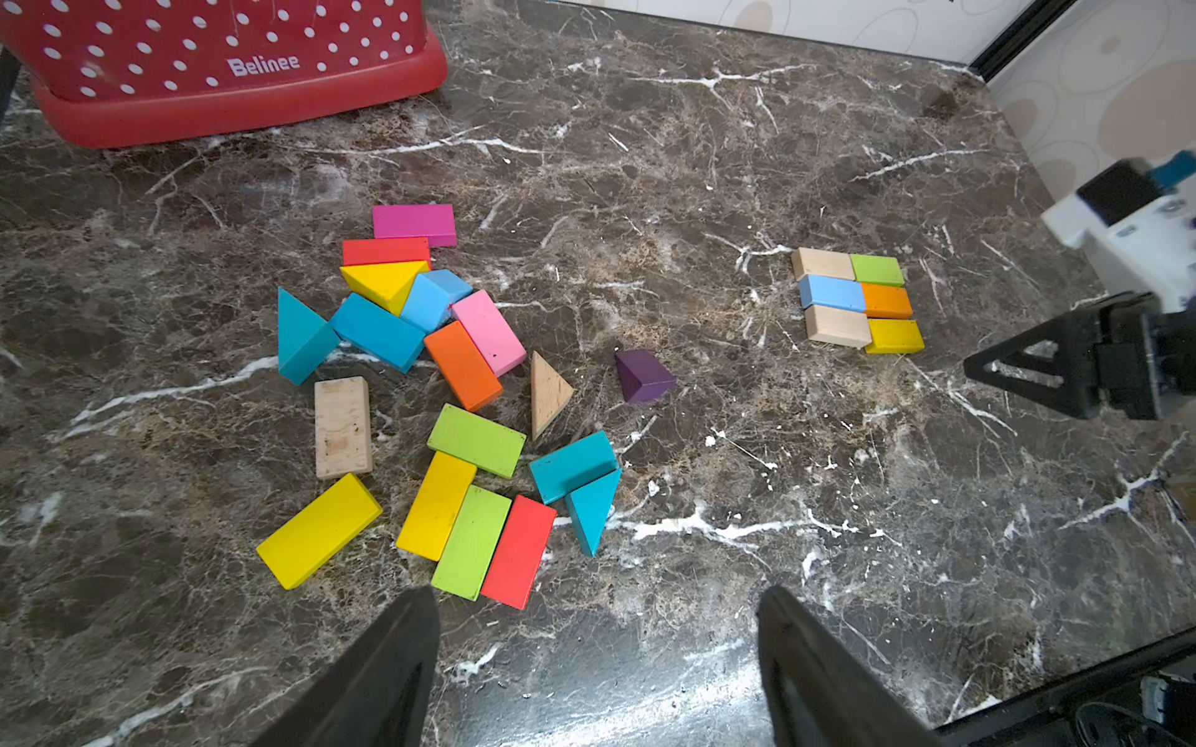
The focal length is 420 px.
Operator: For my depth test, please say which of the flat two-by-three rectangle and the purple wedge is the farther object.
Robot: flat two-by-three rectangle
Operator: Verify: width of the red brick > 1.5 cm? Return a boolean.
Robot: True
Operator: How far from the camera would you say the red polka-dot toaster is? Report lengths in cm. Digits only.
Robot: 29
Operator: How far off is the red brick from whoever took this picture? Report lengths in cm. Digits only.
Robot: 27
